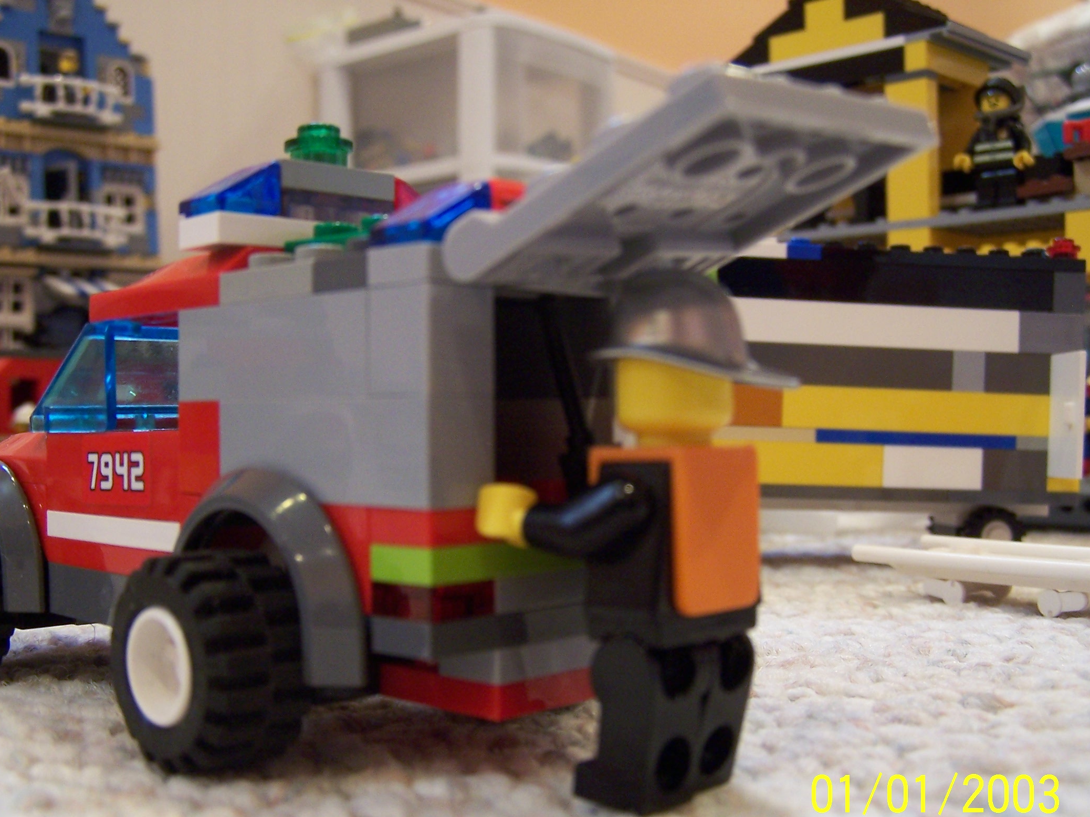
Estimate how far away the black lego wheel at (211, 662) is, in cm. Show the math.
Opposite edges: (209, 551), (209, 773)
Real size ≈ 2.1 cm
Apparent size = 773 − 551 = 222 px
Focal length ≈ 1330 px
Distance from the camera = focal length × real size ÷ apparent size = 1330 × 2.1 ÷ 222 = 12.6 cm
